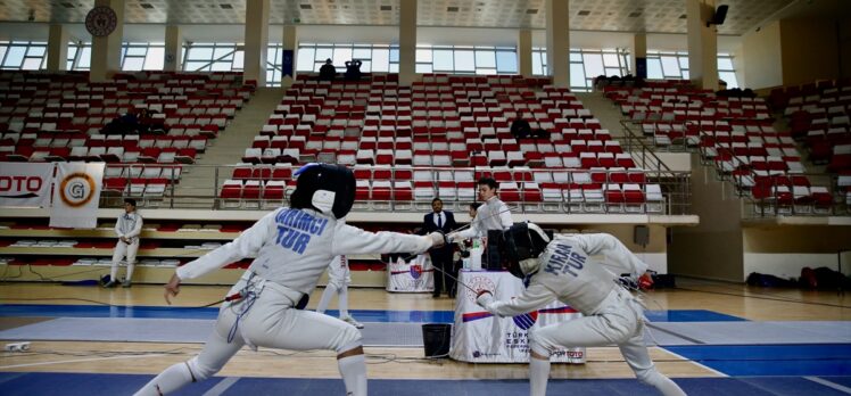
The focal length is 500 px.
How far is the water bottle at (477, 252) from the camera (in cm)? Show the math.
Edge pixels: (476, 238), (476, 270)
True span ≈ 33.6 cm
Apparent span = 270 - 238 = 32 px
Depth = focal length * true span / apparent span = 500 * 33.6 / 32 = 525.0 cm
